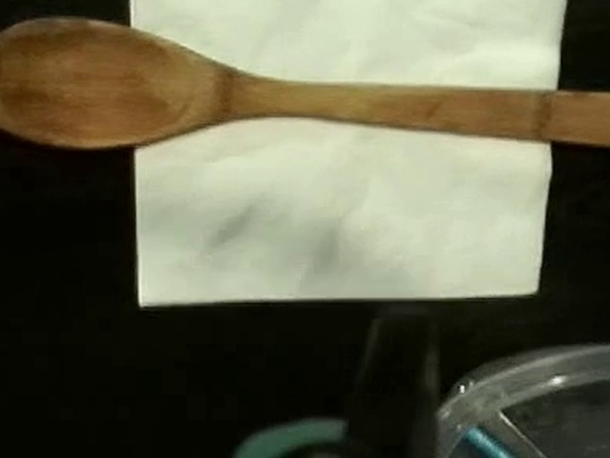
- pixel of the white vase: No white vase in this image
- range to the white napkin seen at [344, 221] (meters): 0.473
